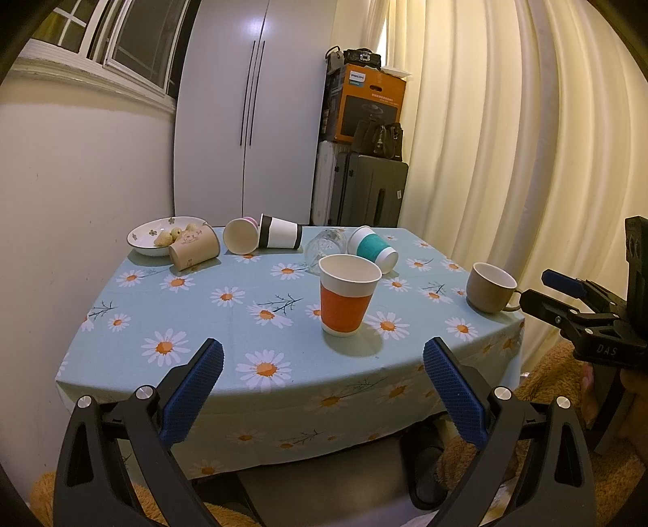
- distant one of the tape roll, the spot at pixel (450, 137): Not in this picture
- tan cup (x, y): (193, 247)
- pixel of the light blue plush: Can't see any light blue plush
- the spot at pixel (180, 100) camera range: 1158 millimetres
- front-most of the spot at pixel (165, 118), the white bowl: The white bowl
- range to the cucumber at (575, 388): Not in this picture
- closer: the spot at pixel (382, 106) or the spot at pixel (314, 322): The spot at pixel (314, 322)
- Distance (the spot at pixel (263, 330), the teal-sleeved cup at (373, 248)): 273 millimetres
